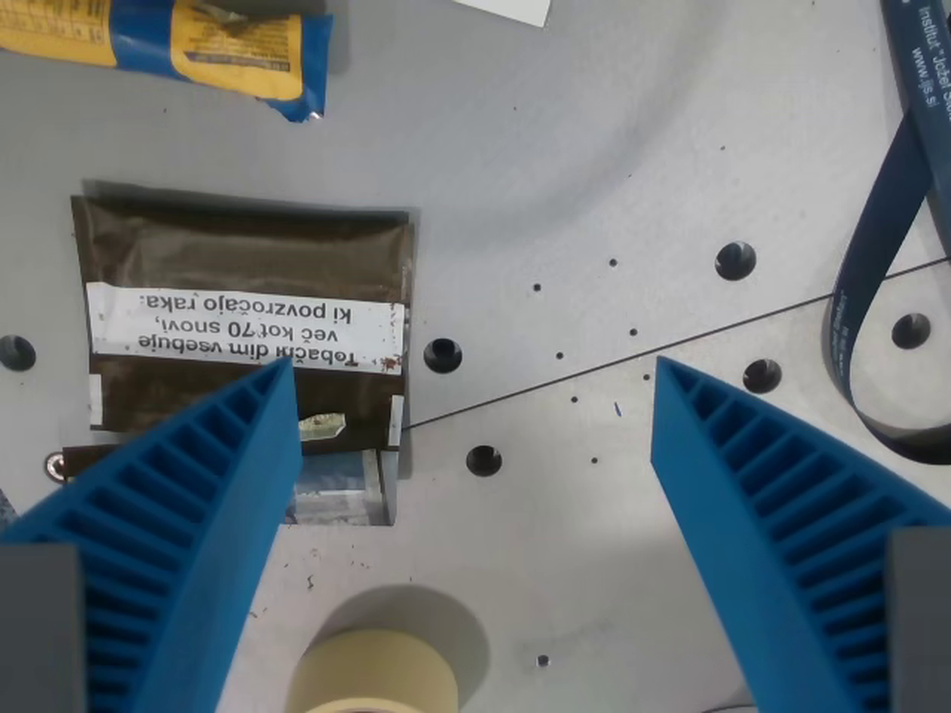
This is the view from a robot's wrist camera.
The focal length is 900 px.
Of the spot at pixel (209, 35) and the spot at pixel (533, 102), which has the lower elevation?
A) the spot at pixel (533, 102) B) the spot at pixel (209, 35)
A
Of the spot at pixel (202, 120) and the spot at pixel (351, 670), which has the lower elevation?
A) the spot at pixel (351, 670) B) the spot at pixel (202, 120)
B
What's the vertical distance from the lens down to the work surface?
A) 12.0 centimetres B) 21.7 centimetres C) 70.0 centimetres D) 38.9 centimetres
D
